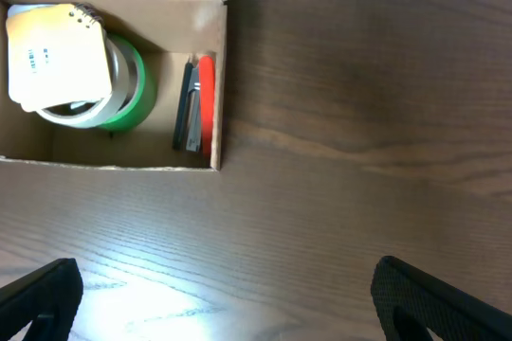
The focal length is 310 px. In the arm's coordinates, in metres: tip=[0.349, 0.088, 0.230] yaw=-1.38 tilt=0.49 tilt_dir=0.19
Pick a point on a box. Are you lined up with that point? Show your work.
Box: pixel (173, 28)
Where the gripper would land: (225, 215)
Offset right in the image: about -0.050 m
Offset up in the image: about 0.179 m
Image right, in the arm's axes = (cos(yaw), sin(yaw)) = (cos(-1.38), sin(-1.38)) = (0.190, -0.982)
Image up, in the arm's axes = (-sin(yaw), cos(yaw)) = (0.982, 0.190)
Move = offset right * image right + offset up * image up = -0.050 * (0.190, -0.982) + 0.179 * (0.982, 0.190) = (0.166, 0.083) m
Target = tip + move = (0.349, 0.088) + (0.166, 0.083) = (0.515, 0.171) m
Distance to move = sqrt(0.166^2 + 0.083^2) = 0.186 m
Lined up (within 0.02 m)? 0.186 >= 0.02, so no
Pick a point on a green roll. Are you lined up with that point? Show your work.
Green roll: pixel (136, 110)
Where the gripper would land: (225, 215)
Offset right in the image: about -0.088 m
Offset up in the image: about 0.105 m
Image right, in the arm's axes = (cos(yaw), sin(yaw)) = (cos(-1.38), sin(-1.38)) = (0.190, -0.982)
Image up, in the arm's axes = (-sin(yaw), cos(yaw)) = (0.982, 0.190)
Move = offset right * image right + offset up * image up = -0.088 * (0.190, -0.982) + 0.105 * (0.982, 0.190) = (0.086, 0.106) m
Target = tip + move = (0.349, 0.088) + (0.086, 0.106) = (0.435, 0.194) m
Distance to move = sqrt(0.086^2 + 0.106^2) = 0.136 m
Lined up (within 0.02 m)? 0.136 >= 0.02, so no
